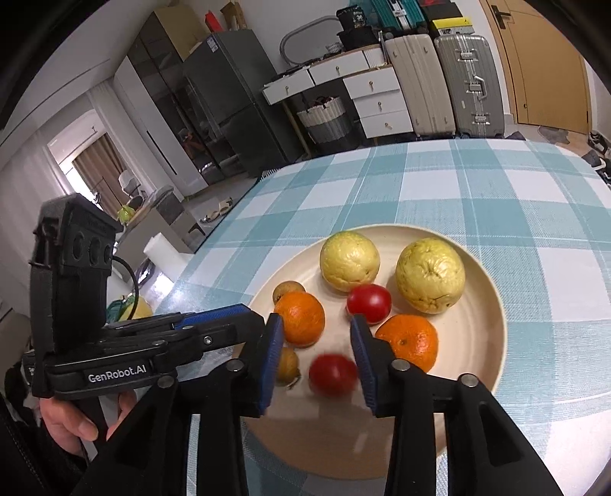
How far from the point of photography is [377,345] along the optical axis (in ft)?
0.30

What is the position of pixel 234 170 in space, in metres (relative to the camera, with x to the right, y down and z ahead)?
(-1.006, -1.150, 2.602)

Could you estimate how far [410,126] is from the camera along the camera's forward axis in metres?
1.41

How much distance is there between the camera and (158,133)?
2267 millimetres

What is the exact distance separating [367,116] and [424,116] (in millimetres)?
428

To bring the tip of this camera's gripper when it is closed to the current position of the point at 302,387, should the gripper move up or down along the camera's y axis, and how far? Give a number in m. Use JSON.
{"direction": "down", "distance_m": 0.056}

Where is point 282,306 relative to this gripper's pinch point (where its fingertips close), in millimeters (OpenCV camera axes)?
(-26, -6, 40)

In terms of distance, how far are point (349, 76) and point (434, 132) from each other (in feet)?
2.40

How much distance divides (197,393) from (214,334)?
0.07 metres

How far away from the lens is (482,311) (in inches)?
5.08

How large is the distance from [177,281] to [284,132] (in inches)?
77.14

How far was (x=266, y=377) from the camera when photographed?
78 mm

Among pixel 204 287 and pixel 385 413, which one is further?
pixel 204 287

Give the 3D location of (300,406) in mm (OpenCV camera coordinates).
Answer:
(-11, 104, 148)

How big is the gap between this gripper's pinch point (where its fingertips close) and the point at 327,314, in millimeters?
67

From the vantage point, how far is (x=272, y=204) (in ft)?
1.33

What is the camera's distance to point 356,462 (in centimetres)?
10.5

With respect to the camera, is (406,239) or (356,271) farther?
(406,239)

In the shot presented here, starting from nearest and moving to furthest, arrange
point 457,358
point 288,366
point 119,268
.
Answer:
point 457,358, point 288,366, point 119,268

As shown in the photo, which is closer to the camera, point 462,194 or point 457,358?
point 457,358

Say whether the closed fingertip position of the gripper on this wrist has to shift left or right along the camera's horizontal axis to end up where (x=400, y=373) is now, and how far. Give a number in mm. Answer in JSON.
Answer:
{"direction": "right", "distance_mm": 27}

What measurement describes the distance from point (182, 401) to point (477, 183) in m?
0.34

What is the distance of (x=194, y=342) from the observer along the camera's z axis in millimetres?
120

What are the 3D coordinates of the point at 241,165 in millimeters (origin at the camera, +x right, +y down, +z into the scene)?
(-856, -1142, 2446)

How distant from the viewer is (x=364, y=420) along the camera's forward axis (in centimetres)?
12.6

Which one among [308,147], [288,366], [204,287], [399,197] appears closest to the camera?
[288,366]

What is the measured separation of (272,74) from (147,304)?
2195 millimetres
